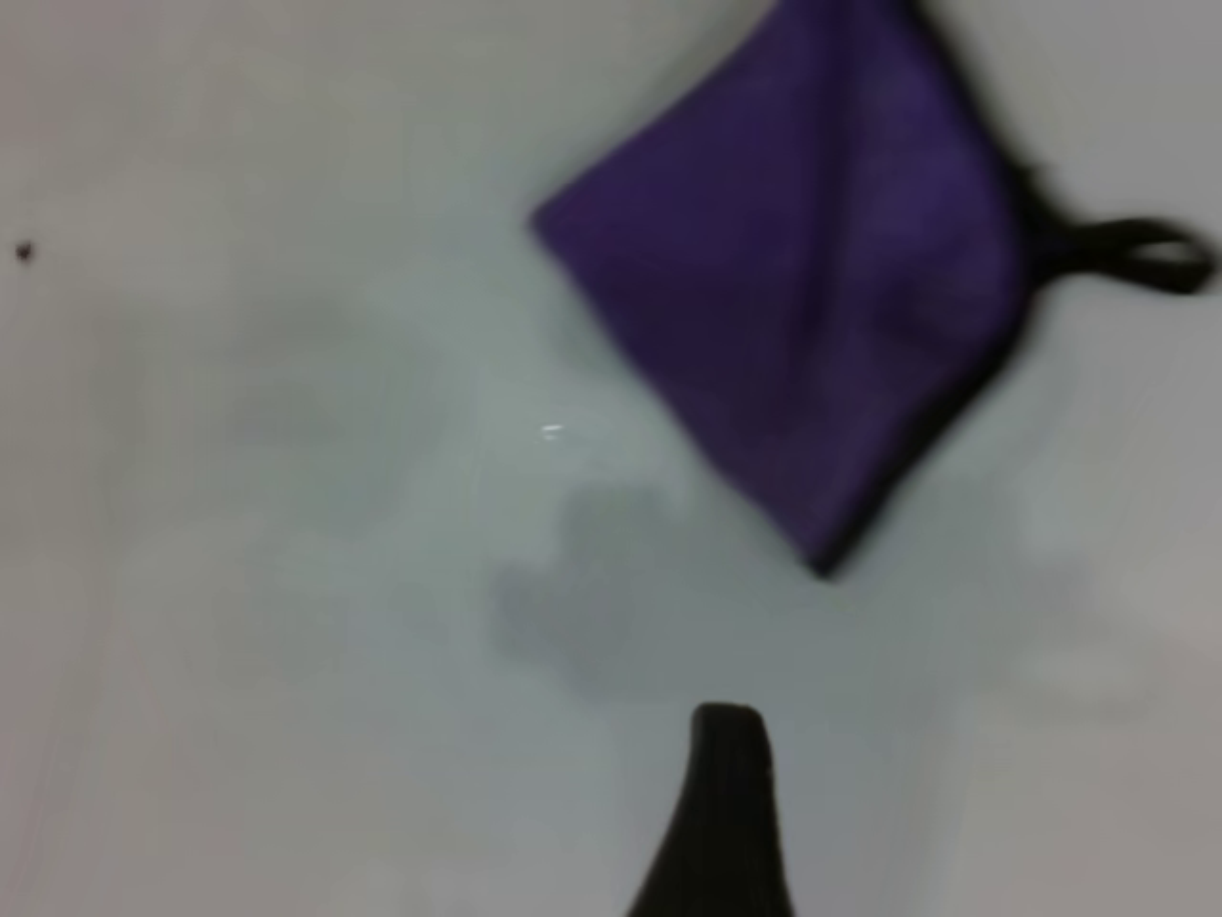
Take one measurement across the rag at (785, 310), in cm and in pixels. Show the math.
Real span ≈ 11.2 cm
Opposite edges: (670, 405), (995, 139)
Span in the image = sqrt((995 - 670)^2 + (405 - 139)^2) = 420 px
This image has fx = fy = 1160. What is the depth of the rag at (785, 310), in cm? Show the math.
Depth = focal length * real span / span in the image = 1160 * 11.2 / 420 = 30.9 cm
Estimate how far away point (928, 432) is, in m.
0.31
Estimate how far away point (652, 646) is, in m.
0.32
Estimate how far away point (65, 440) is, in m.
0.31
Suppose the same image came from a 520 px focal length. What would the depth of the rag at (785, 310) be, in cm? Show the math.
Depth = focal length * real span / span in the image = 520 * 11.2 / 420 = 13.9 cm
